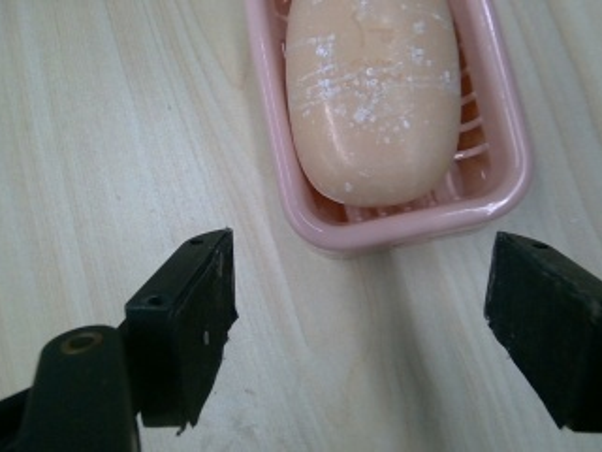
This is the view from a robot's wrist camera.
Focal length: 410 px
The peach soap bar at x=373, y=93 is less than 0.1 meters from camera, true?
no
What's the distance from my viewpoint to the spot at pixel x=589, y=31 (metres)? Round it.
0.16 meters
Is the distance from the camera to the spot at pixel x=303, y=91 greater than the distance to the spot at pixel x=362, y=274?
no
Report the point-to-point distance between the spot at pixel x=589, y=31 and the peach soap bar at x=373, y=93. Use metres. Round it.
0.11 meters
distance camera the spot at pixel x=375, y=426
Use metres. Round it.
0.16 meters
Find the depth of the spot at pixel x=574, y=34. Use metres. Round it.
0.16 meters
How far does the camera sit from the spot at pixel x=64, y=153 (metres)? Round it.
0.19 meters
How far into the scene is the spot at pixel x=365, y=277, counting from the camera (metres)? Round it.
0.16 meters
